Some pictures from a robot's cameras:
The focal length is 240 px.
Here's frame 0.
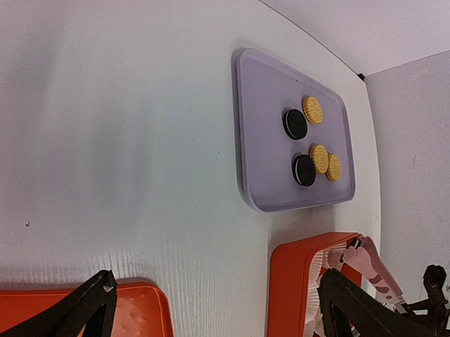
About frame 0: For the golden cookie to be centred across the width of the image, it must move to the left.
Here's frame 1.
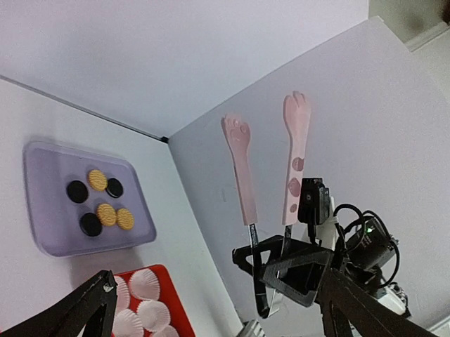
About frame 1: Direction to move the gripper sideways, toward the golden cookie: left.
